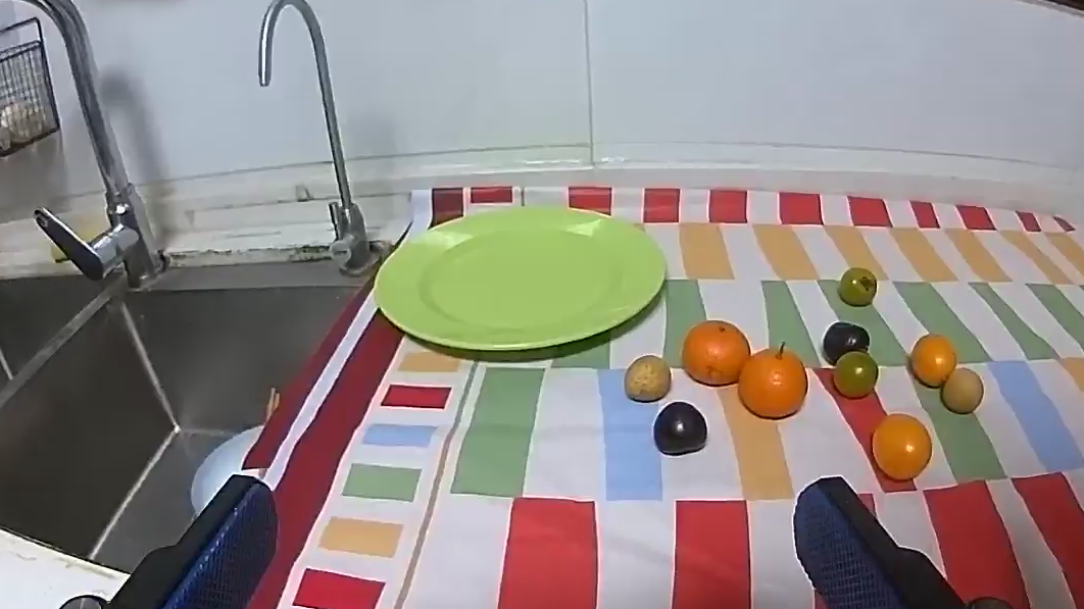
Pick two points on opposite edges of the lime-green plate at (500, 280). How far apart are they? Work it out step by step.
Physical span ≈ 21.7 cm
Opposite edges: (378, 278), (663, 278)
Span in pixels = 663 - 378 = 285 px
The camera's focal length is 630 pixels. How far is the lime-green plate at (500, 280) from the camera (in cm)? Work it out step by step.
Depth = focal length · physical span / span in pixels = 630 · 21.7 / 285 = 48.0 cm
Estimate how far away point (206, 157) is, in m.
0.633
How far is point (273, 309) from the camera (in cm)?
56.5
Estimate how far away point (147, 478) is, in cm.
60.0
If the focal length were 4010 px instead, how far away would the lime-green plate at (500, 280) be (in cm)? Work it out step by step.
Depth = focal length · physical span / span in pixels = 4010 · 21.7 / 285 = 305.3 cm
